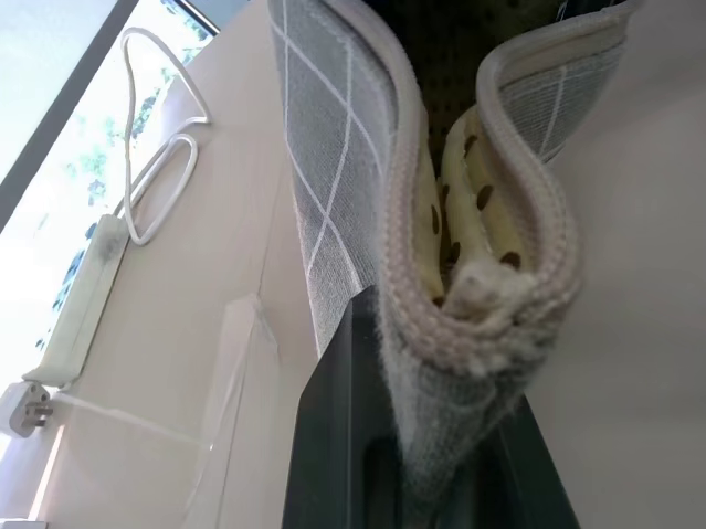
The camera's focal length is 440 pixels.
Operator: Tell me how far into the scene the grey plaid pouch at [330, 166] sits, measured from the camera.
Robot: 10.6 cm
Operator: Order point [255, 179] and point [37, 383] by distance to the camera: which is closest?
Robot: Point [255, 179]
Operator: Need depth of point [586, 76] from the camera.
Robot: 9.5 cm
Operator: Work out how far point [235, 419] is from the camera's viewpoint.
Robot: 20.3 cm
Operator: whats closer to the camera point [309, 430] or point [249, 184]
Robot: Point [309, 430]
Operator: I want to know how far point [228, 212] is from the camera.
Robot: 32.3 cm
